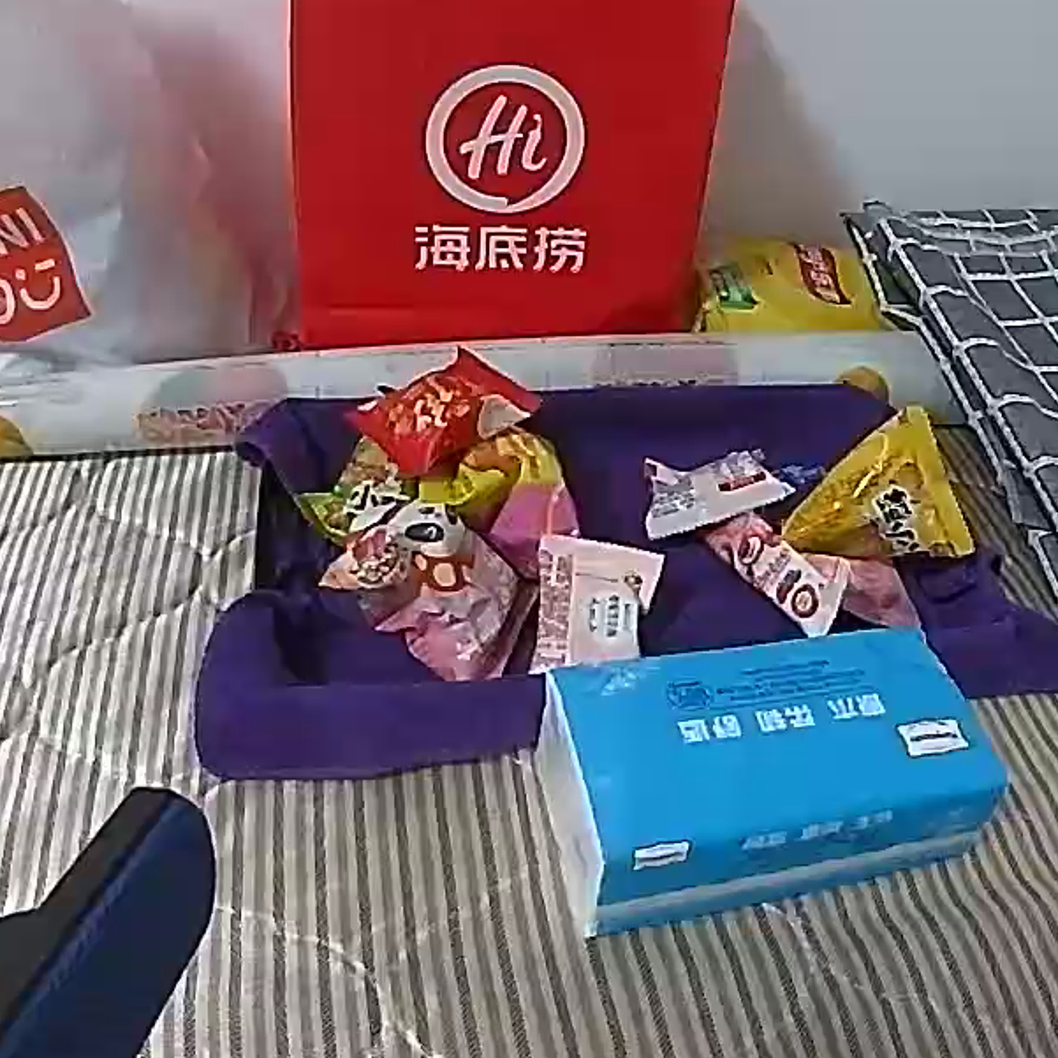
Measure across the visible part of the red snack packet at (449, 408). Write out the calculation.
Actual size ≈ 6.4 cm
Endpoints: (381, 448), (505, 377)
Size in the image = √((505 − 381)² + (448 − 377)²) = 143 px
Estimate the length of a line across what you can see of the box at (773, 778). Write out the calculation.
Actual size ≈ 9.3 cm
Endpoints: (746, 648), (797, 893)
Size in the image = √((797 − 746)² + (893 − 648)²) = 250 px
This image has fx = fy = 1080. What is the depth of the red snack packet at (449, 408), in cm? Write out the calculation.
Depth = focal length × actual size / size in the image = 1080 × 6.4 / 143 = 48.3 cm
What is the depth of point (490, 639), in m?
0.45
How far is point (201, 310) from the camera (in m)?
0.56
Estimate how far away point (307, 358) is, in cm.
54.9
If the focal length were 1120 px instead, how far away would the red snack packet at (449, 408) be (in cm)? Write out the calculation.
Depth = focal length × actual size / size in the image = 1120 × 6.4 / 143 = 50.1 cm
